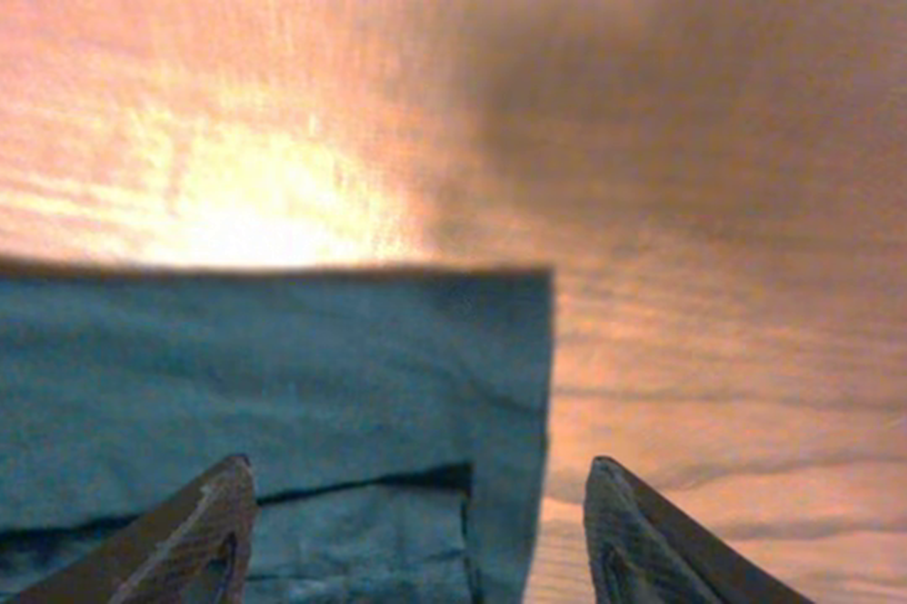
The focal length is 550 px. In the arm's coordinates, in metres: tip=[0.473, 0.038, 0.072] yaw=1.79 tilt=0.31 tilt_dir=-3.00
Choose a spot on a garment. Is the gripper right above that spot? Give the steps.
Garment: pixel (81, 385)
Where the gripper would land: (413, 375)
Gap right in the image ≈ -0.109 m
Gap up in the image ≈ -0.004 m
Image right, in the arm's axes = (cos(yaw), sin(yaw)) = (cos(1.79), sin(1.79)) = (-0.217, 0.976)
Image up, in the arm's axes = (-sin(yaw), cos(yaw)) = (-0.976, -0.217)
Move = gap right × image right + gap up × image up = -0.109 × (-0.217, 0.976) + (-0.004) × (-0.976, -0.217) = (0.028, -0.106) m
Goal = tip + move = (0.473, 0.038) + (0.028, -0.106) = (0.501, -0.068) m
Distance to move = √(0.028² + (-0.106)²) = 0.110 m
Lined up (within 0.02 m)? 0.110 ≥ 0.02, so no
